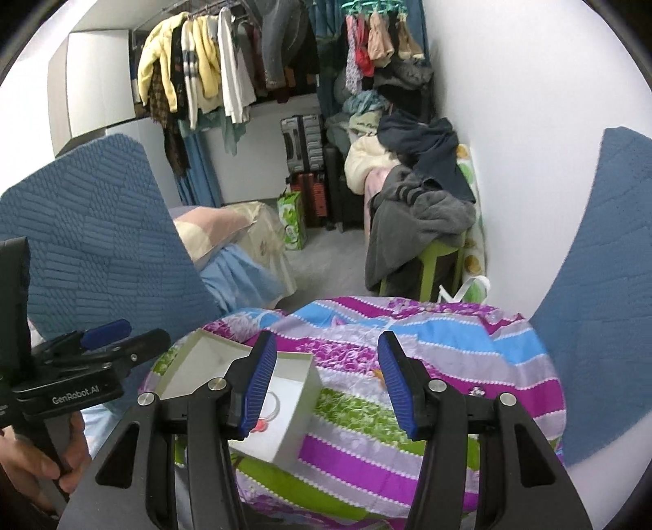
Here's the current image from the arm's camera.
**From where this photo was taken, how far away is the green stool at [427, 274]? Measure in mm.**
about 800 millimeters

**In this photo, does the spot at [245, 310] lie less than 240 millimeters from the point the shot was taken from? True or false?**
false

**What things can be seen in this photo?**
There are hanging clothes, a pile of clothes, suitcases, a box, striped bedding, blue quilted covers and black grippers with blue pads.

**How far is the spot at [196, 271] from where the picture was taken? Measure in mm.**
about 495 millimeters

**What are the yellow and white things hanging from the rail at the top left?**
Clothes

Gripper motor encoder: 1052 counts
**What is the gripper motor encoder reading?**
The gripper motor encoder reads 1052 counts.

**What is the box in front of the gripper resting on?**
Colourful striped, quilted fabric

